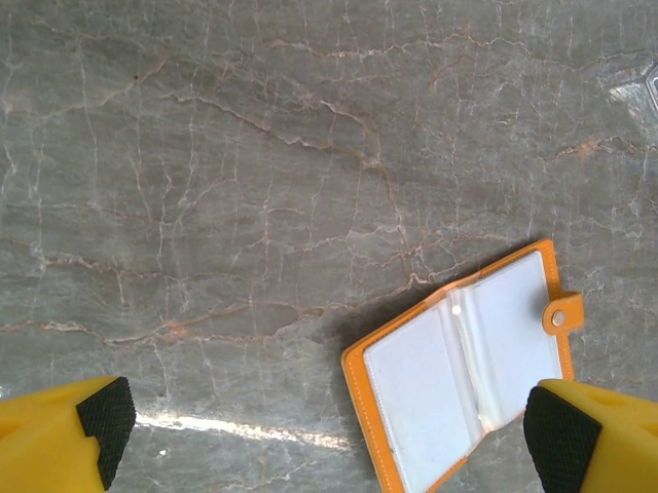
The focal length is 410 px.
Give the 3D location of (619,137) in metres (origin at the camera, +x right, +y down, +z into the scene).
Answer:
(0.201, -0.075, 0.272)

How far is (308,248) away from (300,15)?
0.11m

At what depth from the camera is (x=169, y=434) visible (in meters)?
0.18

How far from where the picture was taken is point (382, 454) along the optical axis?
0.674 ft

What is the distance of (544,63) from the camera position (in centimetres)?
24.0

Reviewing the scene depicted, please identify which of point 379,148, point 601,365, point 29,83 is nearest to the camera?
point 29,83

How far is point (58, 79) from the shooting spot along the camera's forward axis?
15.2 cm

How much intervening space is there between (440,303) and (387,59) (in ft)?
0.43

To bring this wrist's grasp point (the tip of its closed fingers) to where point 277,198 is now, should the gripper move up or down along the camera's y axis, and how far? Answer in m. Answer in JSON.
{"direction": "up", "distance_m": 0.057}

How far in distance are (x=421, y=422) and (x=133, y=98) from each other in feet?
0.68

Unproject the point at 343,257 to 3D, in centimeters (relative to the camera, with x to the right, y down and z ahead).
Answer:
(1.0, 0.5, 20.5)

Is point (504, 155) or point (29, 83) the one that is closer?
point (29, 83)

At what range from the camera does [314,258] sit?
199mm

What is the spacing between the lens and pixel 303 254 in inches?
7.74

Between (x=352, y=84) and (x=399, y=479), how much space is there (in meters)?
0.20

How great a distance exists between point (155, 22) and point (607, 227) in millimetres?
298

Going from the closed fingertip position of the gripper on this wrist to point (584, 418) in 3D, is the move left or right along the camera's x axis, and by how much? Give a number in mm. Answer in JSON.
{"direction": "right", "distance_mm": 47}

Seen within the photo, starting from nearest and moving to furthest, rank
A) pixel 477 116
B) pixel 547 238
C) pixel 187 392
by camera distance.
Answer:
1. pixel 187 392
2. pixel 477 116
3. pixel 547 238

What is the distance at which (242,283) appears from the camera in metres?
0.19

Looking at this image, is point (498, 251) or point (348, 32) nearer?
point (348, 32)

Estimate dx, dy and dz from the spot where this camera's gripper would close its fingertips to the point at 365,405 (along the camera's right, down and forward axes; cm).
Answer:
(1.9, 4.2, 10.4)

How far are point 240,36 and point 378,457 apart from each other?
21.1 cm

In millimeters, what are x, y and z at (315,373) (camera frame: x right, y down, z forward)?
(-5, 64, 206)

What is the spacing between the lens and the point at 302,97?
0.19 metres

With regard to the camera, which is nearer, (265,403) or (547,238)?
(265,403)

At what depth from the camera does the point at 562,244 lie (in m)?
0.26

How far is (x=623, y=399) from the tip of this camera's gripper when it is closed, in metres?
0.06
